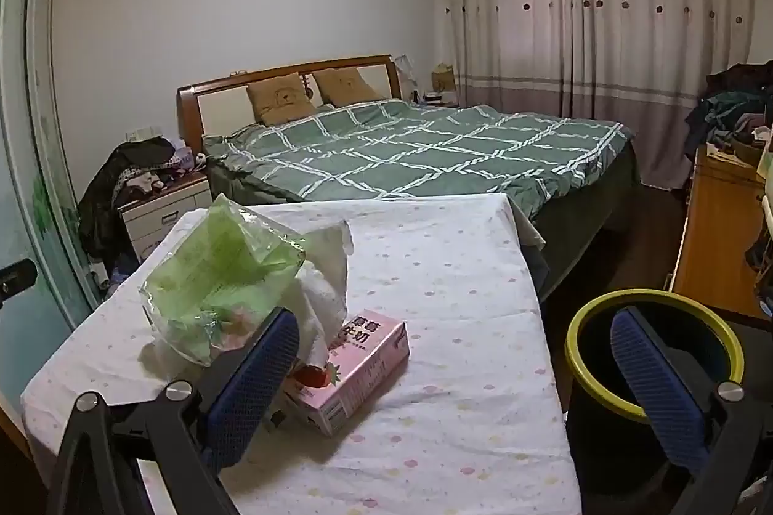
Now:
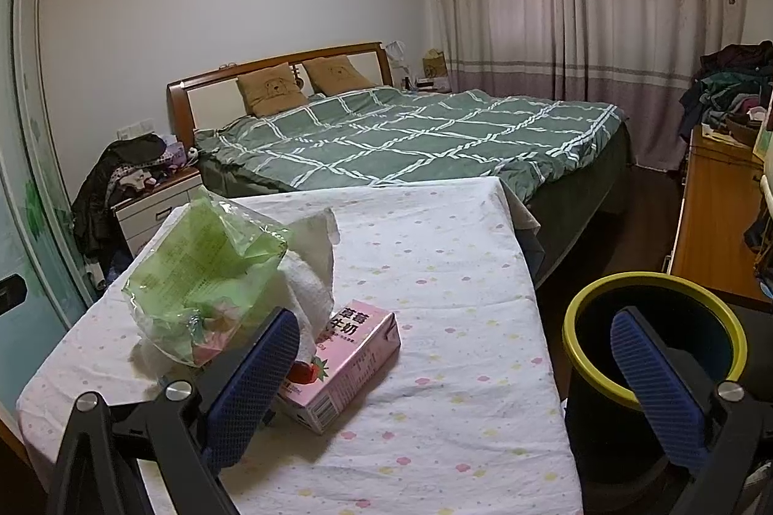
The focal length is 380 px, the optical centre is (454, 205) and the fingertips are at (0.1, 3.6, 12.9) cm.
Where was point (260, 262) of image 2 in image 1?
[278, 269]
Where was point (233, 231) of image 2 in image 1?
[251, 238]
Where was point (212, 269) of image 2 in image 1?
[229, 274]
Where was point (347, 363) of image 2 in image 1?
[359, 369]
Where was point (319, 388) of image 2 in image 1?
[331, 392]
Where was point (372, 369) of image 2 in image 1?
[382, 376]
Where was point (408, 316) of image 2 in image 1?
[416, 327]
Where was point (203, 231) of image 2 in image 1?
[221, 238]
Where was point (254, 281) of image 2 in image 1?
[272, 287]
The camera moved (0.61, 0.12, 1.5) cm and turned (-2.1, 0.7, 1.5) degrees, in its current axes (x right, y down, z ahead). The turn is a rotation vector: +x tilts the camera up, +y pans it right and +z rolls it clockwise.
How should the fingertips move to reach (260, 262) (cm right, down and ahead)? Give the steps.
Match in image 1: (278, 269)
Lens distortion: too large to triangulate
Estimated depth ≈ 25.5 cm
Right of the camera ≈ -14.5 cm
Down from the camera ≈ 4.2 cm
Offset = (right, down, depth) − fingertips = (-14.5, 4.2, 25.5) − (0.1, 3.6, 12.9) = (-14.6, 0.6, 12.6) cm
Between the fingers? no
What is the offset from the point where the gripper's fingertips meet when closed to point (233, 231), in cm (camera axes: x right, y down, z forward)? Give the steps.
Match in image 1: (251, 238)
Lens distortion: too large to triangulate
Estimated depth ≈ 27.2 cm
Right of the camera ≈ -18.0 cm
Down from the camera ≈ 2.1 cm
Offset = (right, down, depth) − fingertips = (-18.0, 2.1, 27.2) − (0.1, 3.6, 12.9) = (-18.1, -1.5, 14.3) cm
Between the fingers? no
